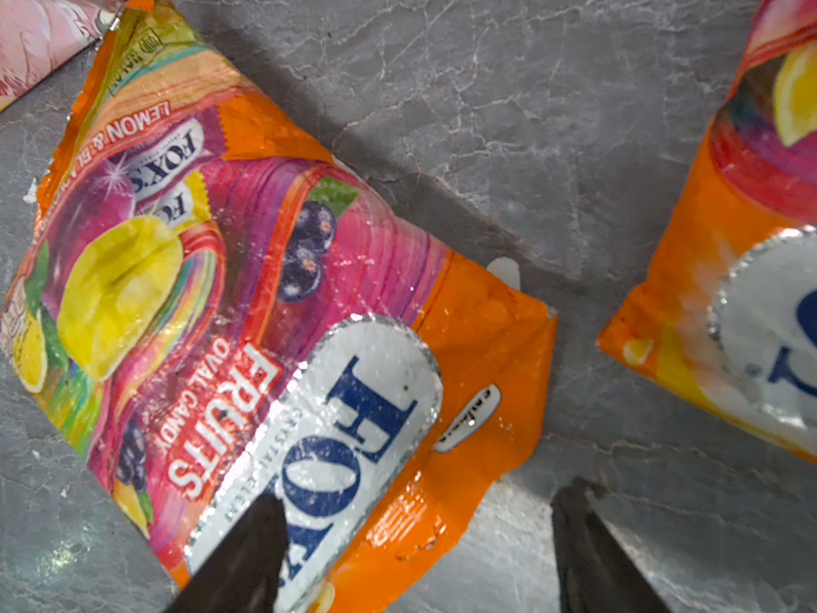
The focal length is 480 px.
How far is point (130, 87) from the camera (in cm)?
14.1
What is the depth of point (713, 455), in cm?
11.5
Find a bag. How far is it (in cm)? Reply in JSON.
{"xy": [246, 338], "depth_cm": 11.9}
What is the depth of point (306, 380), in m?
0.11
